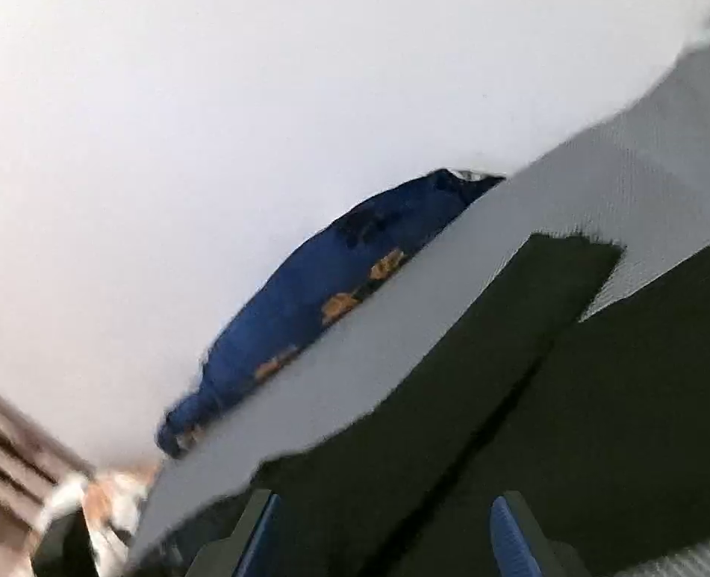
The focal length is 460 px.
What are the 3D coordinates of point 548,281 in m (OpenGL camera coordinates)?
(0.158, 0.011, -0.356)

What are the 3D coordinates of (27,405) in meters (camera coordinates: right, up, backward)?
(-1.033, -0.305, -1.133)

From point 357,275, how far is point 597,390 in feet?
1.500

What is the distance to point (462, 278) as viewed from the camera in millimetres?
510

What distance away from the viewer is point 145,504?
89.9 centimetres

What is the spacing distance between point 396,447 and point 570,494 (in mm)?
160

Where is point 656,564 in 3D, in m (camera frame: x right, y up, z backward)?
(0.137, -0.118, -0.145)

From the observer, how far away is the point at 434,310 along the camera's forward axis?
50.4 centimetres

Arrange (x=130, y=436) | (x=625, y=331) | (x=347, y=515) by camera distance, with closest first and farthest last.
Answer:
(x=625, y=331) → (x=347, y=515) → (x=130, y=436)

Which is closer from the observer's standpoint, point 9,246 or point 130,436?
point 9,246

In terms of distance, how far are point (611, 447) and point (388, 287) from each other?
455 millimetres

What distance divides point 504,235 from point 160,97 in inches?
22.63

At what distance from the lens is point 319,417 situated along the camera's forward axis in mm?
530

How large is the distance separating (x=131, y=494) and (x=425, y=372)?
2.942 feet

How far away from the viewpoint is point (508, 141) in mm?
634

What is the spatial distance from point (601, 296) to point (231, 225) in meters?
0.614

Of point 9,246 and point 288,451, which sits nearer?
point 288,451

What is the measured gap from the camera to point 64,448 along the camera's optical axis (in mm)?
1211

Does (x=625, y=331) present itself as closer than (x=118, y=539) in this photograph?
Yes

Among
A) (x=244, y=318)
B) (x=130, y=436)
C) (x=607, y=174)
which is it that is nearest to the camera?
(x=607, y=174)

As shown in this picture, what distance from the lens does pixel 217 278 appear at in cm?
82.4

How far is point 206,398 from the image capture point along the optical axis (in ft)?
2.733

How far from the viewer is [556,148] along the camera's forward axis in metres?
0.576
